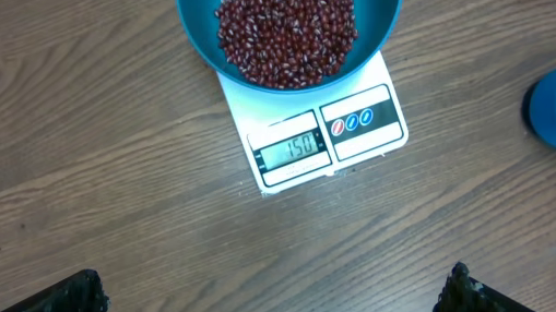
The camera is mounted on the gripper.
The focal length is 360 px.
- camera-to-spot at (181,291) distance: 349mm
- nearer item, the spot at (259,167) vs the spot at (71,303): The spot at (71,303)
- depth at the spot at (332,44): 311mm
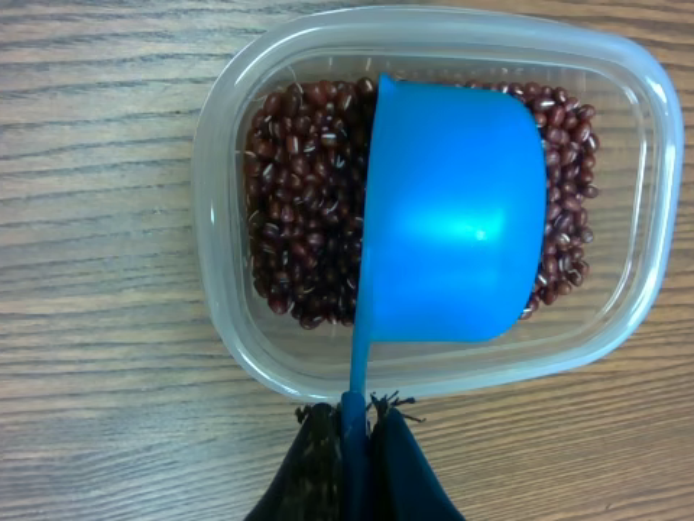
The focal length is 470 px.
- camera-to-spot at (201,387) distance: 215mm
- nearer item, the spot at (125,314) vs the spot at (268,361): The spot at (268,361)
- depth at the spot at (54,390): 200mm
